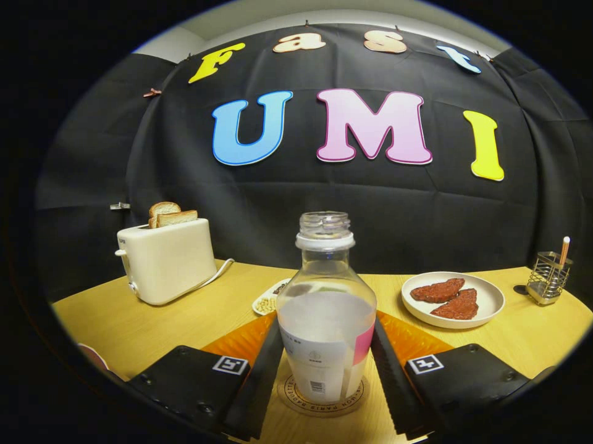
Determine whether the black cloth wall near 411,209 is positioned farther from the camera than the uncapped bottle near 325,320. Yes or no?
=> yes
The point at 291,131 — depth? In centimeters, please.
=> Approximately 58.0 cm.
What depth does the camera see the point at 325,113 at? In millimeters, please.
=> It's roughly 541 mm from the lens.
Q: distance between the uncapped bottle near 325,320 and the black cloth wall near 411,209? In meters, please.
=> It's about 0.523 m.
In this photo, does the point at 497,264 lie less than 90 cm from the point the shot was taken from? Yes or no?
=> yes
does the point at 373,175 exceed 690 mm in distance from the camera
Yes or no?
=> no
